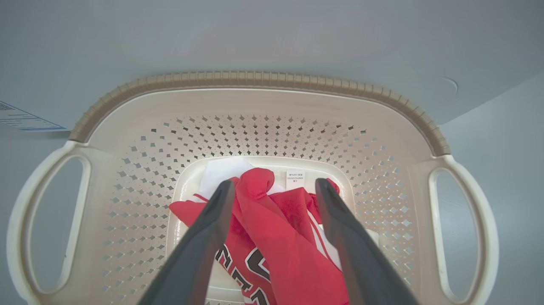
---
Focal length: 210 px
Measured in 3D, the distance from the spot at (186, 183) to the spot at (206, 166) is 3.4 centimeters.
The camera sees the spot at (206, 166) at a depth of 26.8 centimeters.
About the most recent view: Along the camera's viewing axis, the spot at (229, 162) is 26.9 centimeters out.
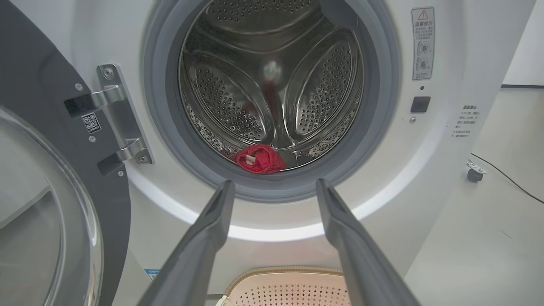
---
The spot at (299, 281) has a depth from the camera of 44.1 centimeters.
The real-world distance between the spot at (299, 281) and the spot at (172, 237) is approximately 27.9 centimeters.
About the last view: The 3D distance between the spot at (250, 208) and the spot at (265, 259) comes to 13.2 centimeters.
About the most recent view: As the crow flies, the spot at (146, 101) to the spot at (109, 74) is 5.1 centimeters.
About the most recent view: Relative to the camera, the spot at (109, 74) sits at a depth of 25.0 centimeters.
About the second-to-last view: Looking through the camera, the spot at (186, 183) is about 26.5 centimeters away.
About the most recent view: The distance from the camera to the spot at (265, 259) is 42.8 centimeters.
